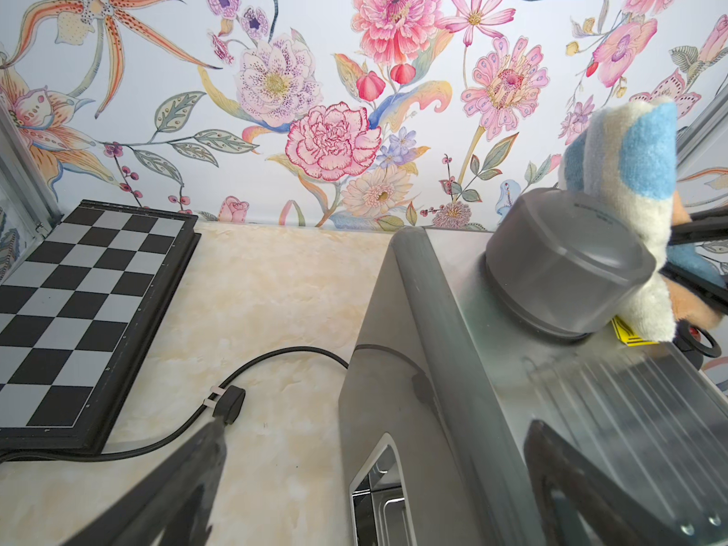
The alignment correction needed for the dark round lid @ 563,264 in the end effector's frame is 3.4 inches right and 1.0 inches up.
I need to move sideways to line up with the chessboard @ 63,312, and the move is 13.7 inches left.
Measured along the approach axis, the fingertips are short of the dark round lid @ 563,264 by 2.6 inches.
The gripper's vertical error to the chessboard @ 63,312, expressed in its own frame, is 4.2 inches down.
